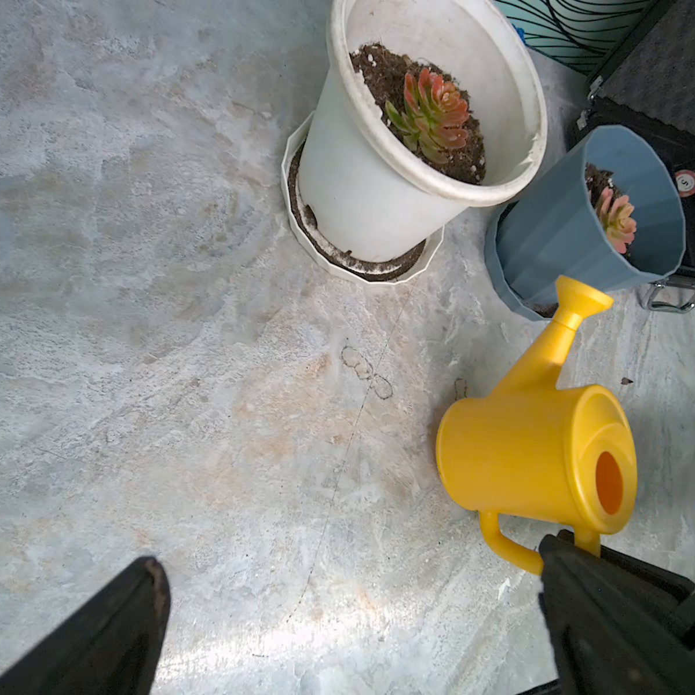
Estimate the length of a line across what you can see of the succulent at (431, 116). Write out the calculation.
Physical span ≈ 5.4 cm
Edges: (404, 97), (466, 141)
Apparent span = √((466 - 404)² + (141 - 97)²) = 76 px
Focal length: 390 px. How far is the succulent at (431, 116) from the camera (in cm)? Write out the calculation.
Depth = focal length · physical span / apparent span = 390 · 5.4 / 76 = 27.7 cm
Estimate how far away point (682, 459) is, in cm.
50.9
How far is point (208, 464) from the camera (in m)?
0.284
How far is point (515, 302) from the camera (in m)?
0.419
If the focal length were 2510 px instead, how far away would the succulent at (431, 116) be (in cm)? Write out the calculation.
Depth = focal length · physical span / apparent span = 2510 · 5.4 / 76 = 178.3 cm
